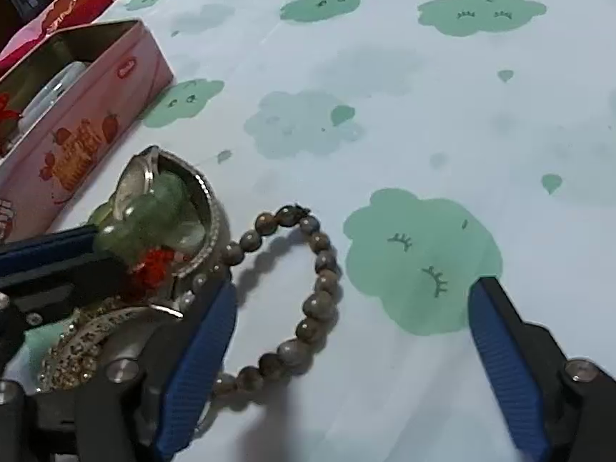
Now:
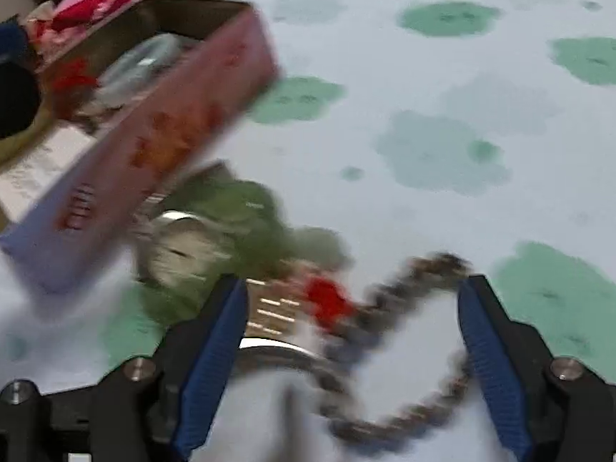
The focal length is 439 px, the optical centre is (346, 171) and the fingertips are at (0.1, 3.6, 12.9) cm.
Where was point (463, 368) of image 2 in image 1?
[314, 315]
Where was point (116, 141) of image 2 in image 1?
[23, 159]
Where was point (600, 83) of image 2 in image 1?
[467, 33]
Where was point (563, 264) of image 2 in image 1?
[420, 206]
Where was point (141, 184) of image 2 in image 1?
[51, 194]
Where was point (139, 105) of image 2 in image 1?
[39, 123]
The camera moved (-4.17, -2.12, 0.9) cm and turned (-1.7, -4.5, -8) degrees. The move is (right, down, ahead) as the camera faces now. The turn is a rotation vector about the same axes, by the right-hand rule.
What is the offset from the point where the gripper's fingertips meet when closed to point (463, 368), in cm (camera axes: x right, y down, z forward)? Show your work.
Same point in image 1: (314, 315)
Lens distortion: too large to triangulate
Depth ≈ 12.3 cm
Right of the camera ≈ 3.6 cm
Down from the camera ≈ 6.1 cm
Offset = (right, down, depth) - fingertips = (3.6, 6.1, 12.3) - (0.1, 3.6, 12.9) = (3.5, 2.5, -0.6) cm
Would the fingertips close on that exact spot? no
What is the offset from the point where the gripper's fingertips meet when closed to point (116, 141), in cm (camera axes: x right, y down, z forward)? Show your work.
Same point in image 1: (23, 159)
Lens distortion: too large to triangulate
Depth ≈ 18.9 cm
Right of the camera ≈ -11.0 cm
Down from the camera ≈ -1.4 cm
Offset = (right, down, depth) - fingertips = (-11.0, -1.4, 18.9) - (0.1, 3.6, 12.9) = (-11.1, -5.0, 6.0) cm
Would the fingertips close on that exact spot? no
